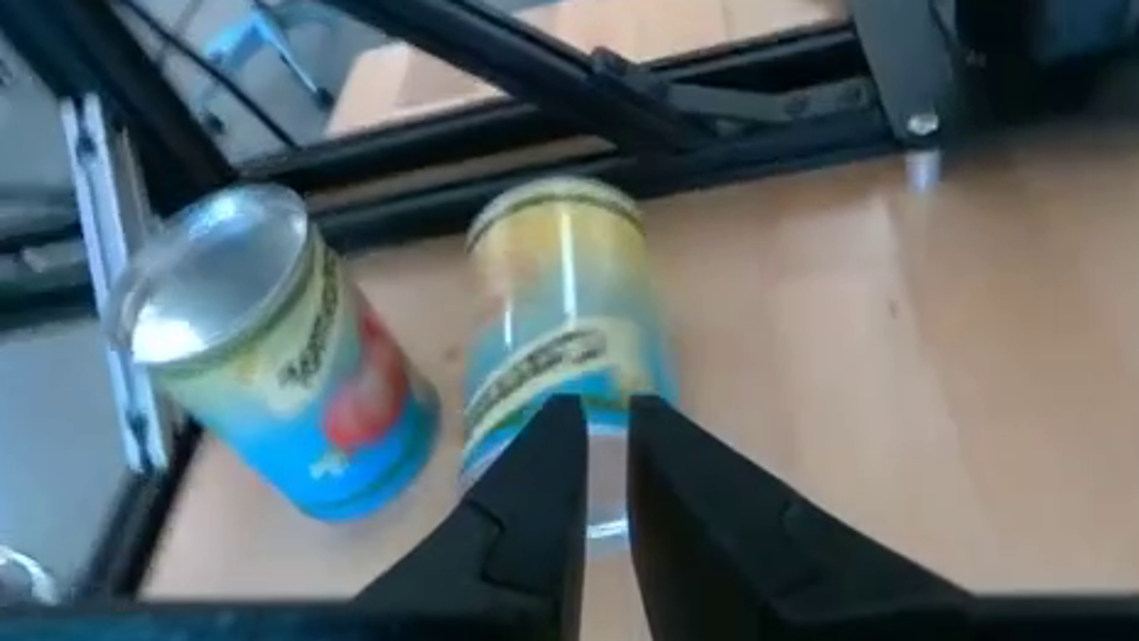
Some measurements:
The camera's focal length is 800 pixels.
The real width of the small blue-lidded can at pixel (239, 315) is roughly 0.06 m.
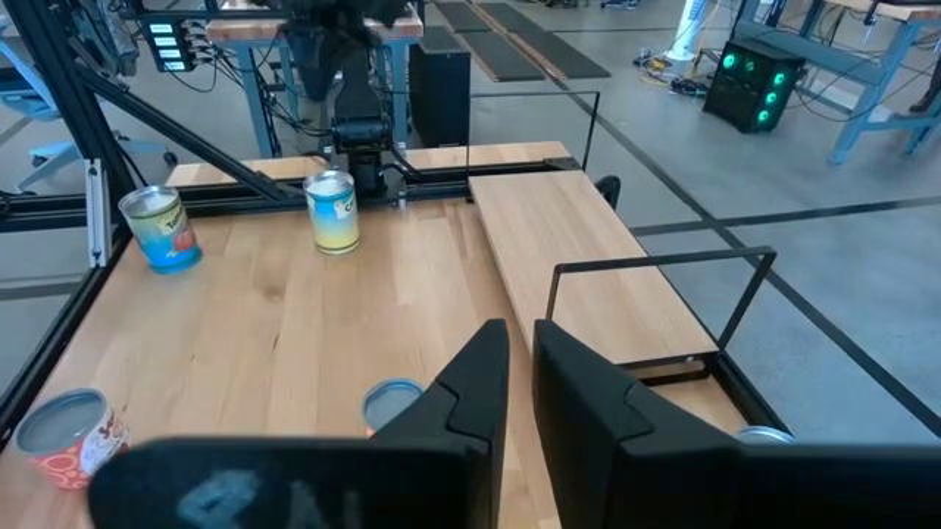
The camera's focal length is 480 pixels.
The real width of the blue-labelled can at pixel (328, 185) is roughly 0.06 m.
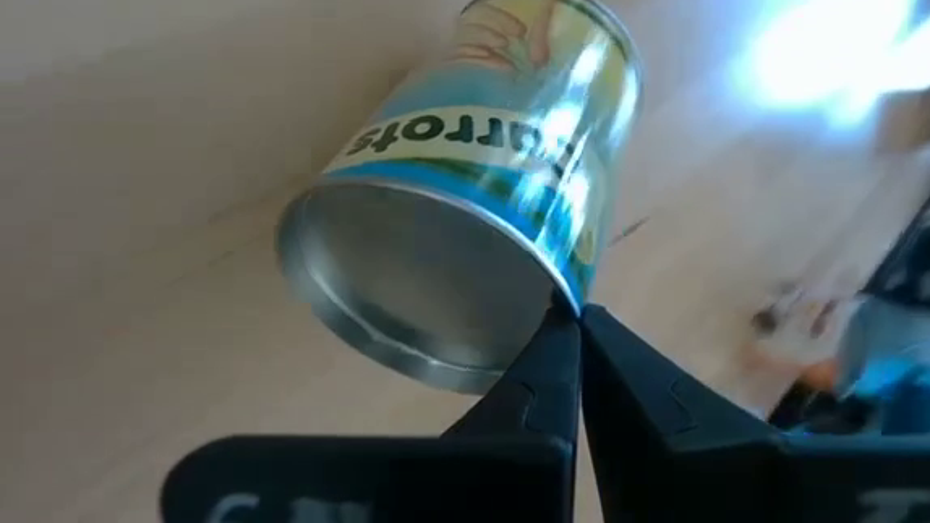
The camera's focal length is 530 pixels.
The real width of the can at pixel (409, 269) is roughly 0.06 m.
